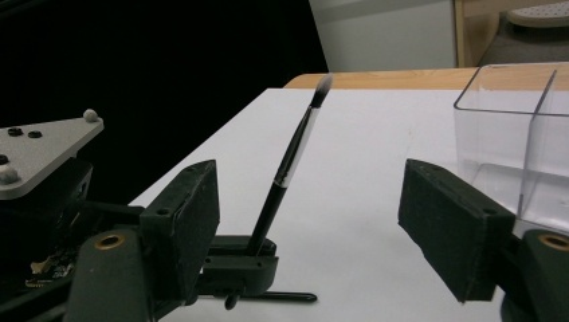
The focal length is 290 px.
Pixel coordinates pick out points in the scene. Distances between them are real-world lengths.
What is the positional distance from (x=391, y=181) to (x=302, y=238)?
10.9 centimetres

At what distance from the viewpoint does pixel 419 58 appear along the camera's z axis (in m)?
1.439

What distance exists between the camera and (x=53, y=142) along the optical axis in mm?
122

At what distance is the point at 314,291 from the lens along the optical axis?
24.4 cm

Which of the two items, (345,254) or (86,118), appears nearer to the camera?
(86,118)

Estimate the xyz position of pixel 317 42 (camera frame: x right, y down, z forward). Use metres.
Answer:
(0.174, -0.615, 1.511)

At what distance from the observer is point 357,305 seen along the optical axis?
22.2 centimetres

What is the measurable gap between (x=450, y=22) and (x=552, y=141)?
4.472 feet

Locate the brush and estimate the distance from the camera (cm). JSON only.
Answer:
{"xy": [291, 157], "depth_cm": 12.9}

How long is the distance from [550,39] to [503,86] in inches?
68.48

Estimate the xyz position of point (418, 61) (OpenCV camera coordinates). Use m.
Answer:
(0.670, -0.497, 1.449)

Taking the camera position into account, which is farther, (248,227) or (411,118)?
(411,118)

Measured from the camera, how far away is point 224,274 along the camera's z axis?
149 mm

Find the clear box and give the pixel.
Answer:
(530, 134)

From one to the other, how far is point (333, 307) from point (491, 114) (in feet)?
0.583

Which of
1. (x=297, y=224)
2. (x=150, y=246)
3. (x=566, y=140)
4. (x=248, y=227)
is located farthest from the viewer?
(x=248, y=227)

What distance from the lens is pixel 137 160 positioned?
1.068 metres

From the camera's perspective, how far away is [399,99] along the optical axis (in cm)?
41.3

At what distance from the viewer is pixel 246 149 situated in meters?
0.473
